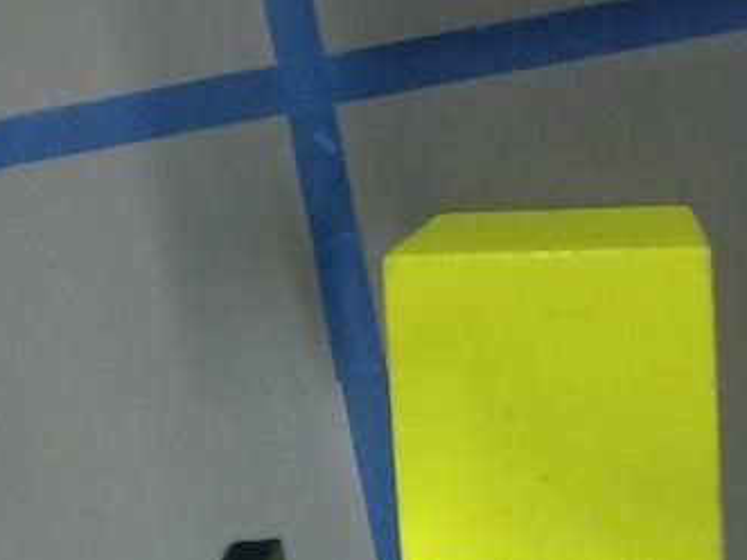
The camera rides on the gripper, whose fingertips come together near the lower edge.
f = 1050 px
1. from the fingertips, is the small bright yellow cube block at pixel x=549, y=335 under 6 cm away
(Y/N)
Y
